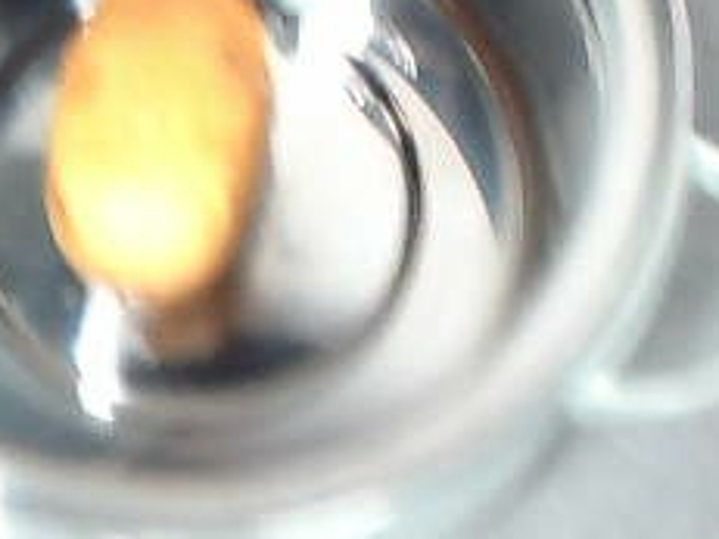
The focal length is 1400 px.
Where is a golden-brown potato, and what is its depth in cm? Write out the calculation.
Location: (160, 123)
Edges: (45, 133), (269, 133)
Apparent size = 269 - 45 = 224 px
Actual size ~ 5.7 cm
Depth = focal length * actual size / apparent size = 1400 * 5.7 / 224 = 35.6 cm
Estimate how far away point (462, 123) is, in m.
0.42
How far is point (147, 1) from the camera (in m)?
0.36
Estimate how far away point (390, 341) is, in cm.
42.6
